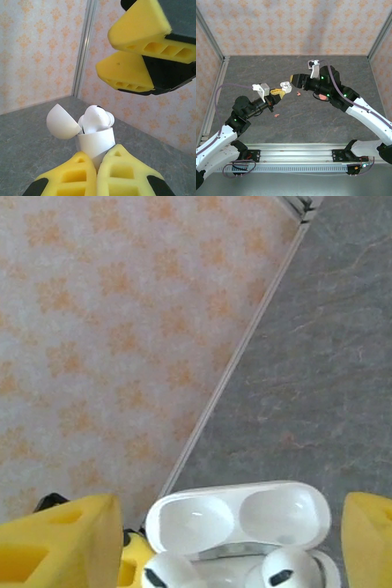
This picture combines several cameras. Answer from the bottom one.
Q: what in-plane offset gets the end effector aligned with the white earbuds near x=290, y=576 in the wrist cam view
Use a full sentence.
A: The planar move that aligns the end effector with the white earbuds near x=290, y=576 is 0.018 m right and 0.049 m down.
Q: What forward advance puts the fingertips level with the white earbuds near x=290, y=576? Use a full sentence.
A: For the fingertips to be even with the white earbuds near x=290, y=576, the arm must advance 0.022 m.
